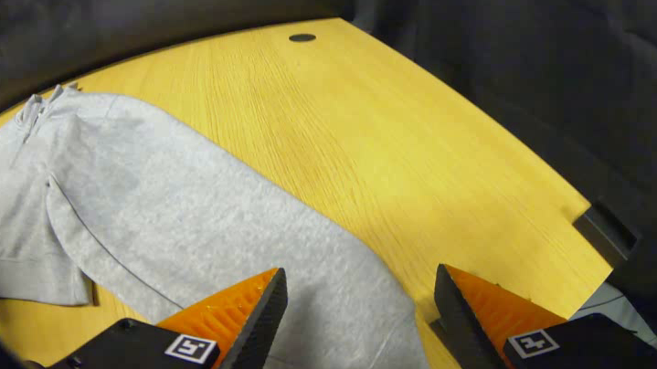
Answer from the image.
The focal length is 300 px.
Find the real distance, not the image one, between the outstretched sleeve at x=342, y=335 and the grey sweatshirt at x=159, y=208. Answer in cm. 19.0
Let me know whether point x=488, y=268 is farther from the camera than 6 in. yes
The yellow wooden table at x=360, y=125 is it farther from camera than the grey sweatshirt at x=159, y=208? yes
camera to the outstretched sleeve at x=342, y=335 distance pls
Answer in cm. 16.5
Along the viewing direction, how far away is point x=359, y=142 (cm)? 32.4
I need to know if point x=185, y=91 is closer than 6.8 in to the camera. no
